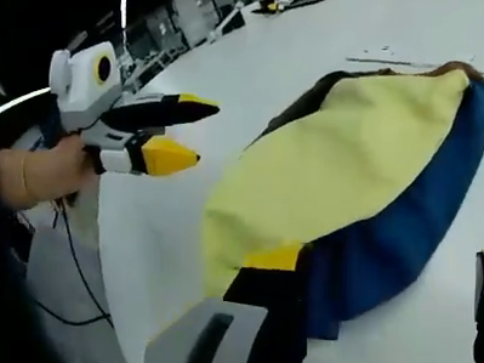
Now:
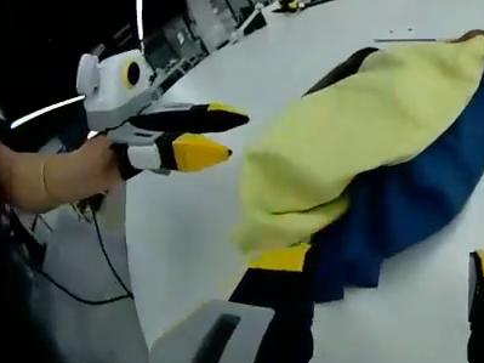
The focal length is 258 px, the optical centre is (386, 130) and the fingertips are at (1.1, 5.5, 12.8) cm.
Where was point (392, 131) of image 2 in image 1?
[356, 183]
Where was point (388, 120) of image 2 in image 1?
[352, 170]
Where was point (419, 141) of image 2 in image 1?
[383, 193]
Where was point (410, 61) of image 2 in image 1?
[380, 97]
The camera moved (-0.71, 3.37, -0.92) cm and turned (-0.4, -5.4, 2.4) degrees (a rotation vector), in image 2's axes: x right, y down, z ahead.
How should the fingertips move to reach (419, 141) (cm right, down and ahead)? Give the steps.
In image 1: (383, 193)
Lens distortion: small
Without the rotation = (383, 193) rotated by (0.4, 5.4, -2.4) degrees = (410, 191)
Disparity in y = 191 - 141 = 50 px
Pixels from centre = 191 - 130 = 61 px
Depth = (focal length * move down - pixels from centre * move ahead) / disparity = (258 * 3.37 - 61 * (-0.92)) / 50 = (869.46 - (-56.12)) / 50 = 925.58 / 50 = 18.5 cm
Right of the camera = (x - centre x) * depth / focal length = (419 - 386) * 18.5 / 258 = 2.4 cm
Down from the camera = (y - centre y) * depth / focal length = (141 - 130) * 18.5 / 258 = 0.8 cm
From the fingertips = (right, down, depth) - fingertips = (2.4, 0.8, 18.5) - (1.1, 5.5, 12.8) = (1.3, -4.7, 5.7) cm
Between the fingers? no
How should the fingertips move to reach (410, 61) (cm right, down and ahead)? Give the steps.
In image 1: (380, 97)
Lens distortion: small
Without the rotation = (380, 97) rotated by (0.4, 5.4, -2.4) degrees = (403, 95)
Disparity in y = 95 - 61 = 34 px
Pixels from centre = 95 - 130 = -35 px
Depth = (focal length * move down - pixels from centre * move ahead) / disparity = (258 * 3.37 - (-35) * (-0.92)) / 34 = (869.46 - 32.2) / 34 = 837.26 / 34 = 24.6 cm
Right of the camera ~ 2.4 cm
Down from the camera ~ -6.8 cm
From the fingertips = (right, down, depth) - fingertips = (2.4, -6.8, 24.6) - (1.1, 5.5, 12.8) = (1.3, -12.3, 11.8) cm
Between the fingers? no
